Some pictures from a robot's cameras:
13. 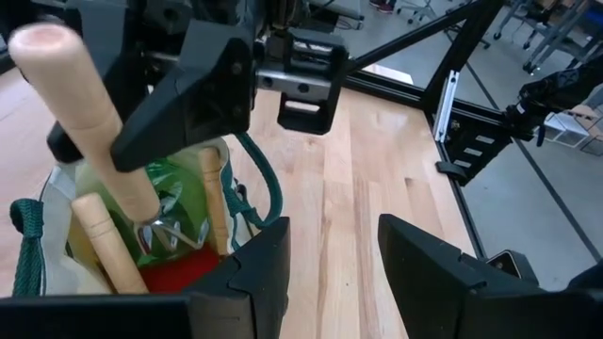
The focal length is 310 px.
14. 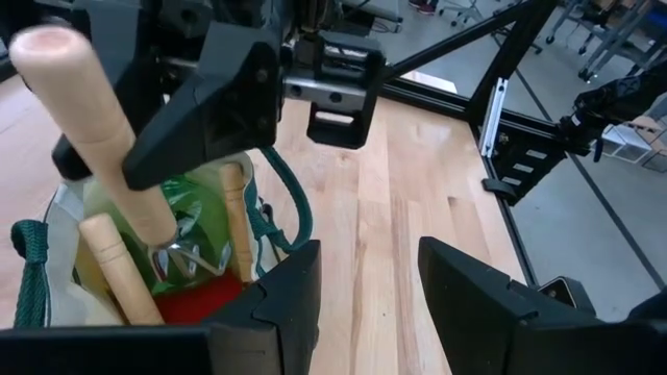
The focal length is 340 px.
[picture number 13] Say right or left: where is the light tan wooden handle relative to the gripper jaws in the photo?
left

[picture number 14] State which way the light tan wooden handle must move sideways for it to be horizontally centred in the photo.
right

